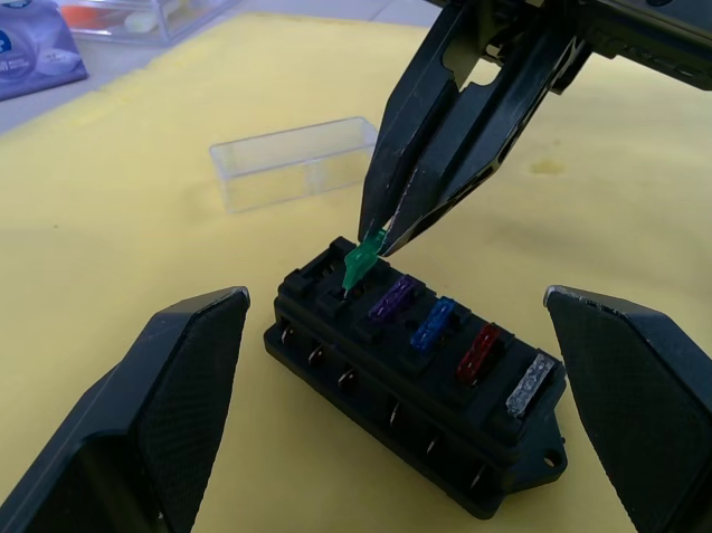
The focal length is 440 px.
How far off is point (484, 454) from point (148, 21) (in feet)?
1.695

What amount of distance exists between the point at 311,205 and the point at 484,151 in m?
0.127

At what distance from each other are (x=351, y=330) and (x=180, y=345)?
0.072 metres

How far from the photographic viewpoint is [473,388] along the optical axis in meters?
0.121

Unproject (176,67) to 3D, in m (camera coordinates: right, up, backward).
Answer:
(-0.158, 0.175, -0.383)

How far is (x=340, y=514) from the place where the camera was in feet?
0.400

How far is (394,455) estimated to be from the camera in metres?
0.137

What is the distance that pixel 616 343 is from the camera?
7.6 centimetres

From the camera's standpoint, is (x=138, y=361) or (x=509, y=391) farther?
(x=509, y=391)

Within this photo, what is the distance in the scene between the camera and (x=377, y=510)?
0.124 meters

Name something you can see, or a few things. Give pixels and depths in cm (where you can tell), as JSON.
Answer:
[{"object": "clear cover", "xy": [294, 164]}, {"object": "black fuse box", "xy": [418, 390], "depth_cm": 12.3}, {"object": "green fuse", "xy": [361, 264], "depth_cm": 13.4}]

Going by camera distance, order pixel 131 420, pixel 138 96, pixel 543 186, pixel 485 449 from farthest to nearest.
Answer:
pixel 138 96, pixel 543 186, pixel 485 449, pixel 131 420

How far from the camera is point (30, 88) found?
1.216 ft

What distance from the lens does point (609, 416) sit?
0.078 meters

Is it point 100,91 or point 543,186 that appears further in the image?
point 100,91

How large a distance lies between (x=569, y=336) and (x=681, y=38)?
0.071 metres

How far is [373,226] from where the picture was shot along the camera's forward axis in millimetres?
130

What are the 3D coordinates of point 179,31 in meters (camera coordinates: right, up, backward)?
(-0.193, 0.257, -0.475)
